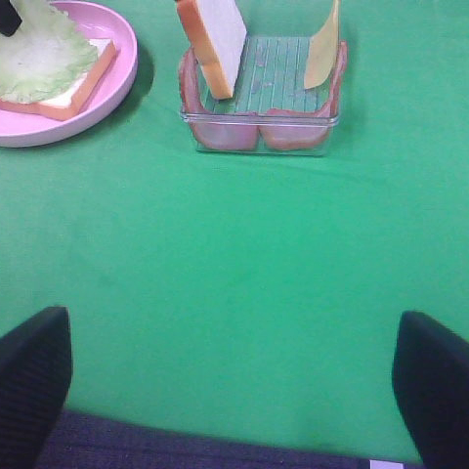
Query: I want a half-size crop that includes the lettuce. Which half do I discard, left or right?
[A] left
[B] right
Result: B
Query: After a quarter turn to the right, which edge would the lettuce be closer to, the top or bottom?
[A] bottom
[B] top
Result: B
